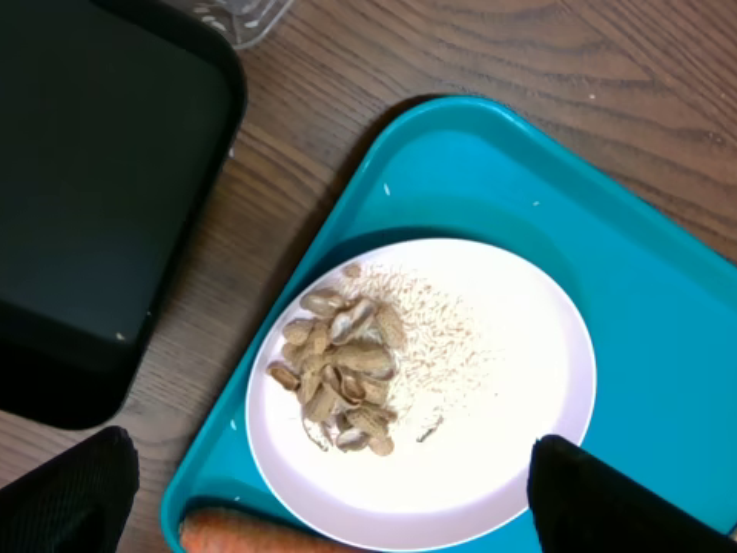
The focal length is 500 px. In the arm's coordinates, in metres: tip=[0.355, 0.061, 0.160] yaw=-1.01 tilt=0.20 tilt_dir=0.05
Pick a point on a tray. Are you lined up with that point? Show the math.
Tray: at (710, 352)
Spot straight below the gripper: (301, 261)
Offset right in the image: about 0.240 m
Offset up in the image: about -0.061 m
Image right, in the arm's axes = (cos(yaw), sin(yaw)) = (cos(-1.01), sin(-1.01)) = (0.532, -0.847)
Image up, in the arm's axes = (-sin(yaw), cos(yaw)) = (0.847, 0.532)
Move = offset right * image right + offset up * image up = 0.240 * (0.532, -0.847) + (-0.061) * (0.847, 0.532) = (0.076, -0.236) m
New position = tip + move = (0.355, 0.061) + (0.076, -0.236) = (0.431, -0.175) m
Distance to move = sqrt(0.076^2 + (-0.236)^2) = 0.248 m
Lined up (within 0.02 m)? 0.248 >= 0.02, so no
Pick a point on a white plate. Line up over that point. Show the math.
White plate: at (430, 498)
Spot straight below the gripper: (301, 261)
Offset right in the image: about 0.076 m
Offset up in the image: about -0.149 m
Image right, in the arm's axes = (cos(yaw), sin(yaw)) = (cos(-1.01), sin(-1.01)) = (0.532, -0.847)
Image up, in the arm's axes = (-sin(yaw), cos(yaw)) = (0.847, 0.532)
Move = offset right * image right + offset up * image up = 0.076 * (0.532, -0.847) + (-0.149) * (0.847, 0.532) = (-0.086, -0.144) m
New position = tip + move = (0.355, 0.061) + (-0.086, -0.144) = (0.269, -0.083) m
Distance to move = sqrt((-0.086)^2 + (-0.144)^2) = 0.168 m
Lined up to begin with (within 0.02 m)? 0.168 >= 0.02, so no
